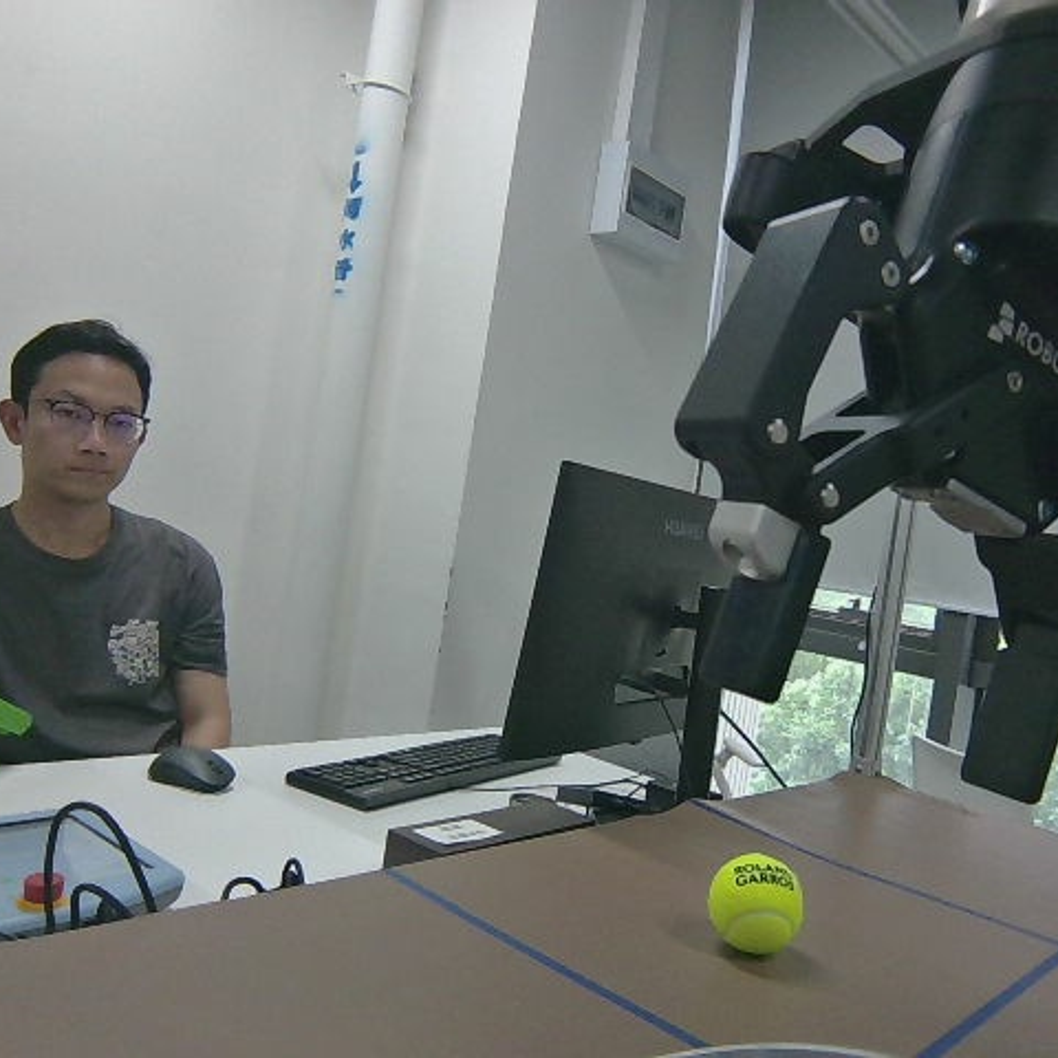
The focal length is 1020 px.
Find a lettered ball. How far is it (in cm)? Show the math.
Pixel: (754, 893)
Edge pixels: (756, 854), (756, 953)
Size in the image = 953 - 854 = 99 px
True size: about 6.7 cm
Depth = focal length * true size / size in the image = 1020 * 6.7 / 99 = 69.0 cm
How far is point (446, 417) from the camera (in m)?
2.517
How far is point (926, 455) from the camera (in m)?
0.229
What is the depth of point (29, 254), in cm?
227.7
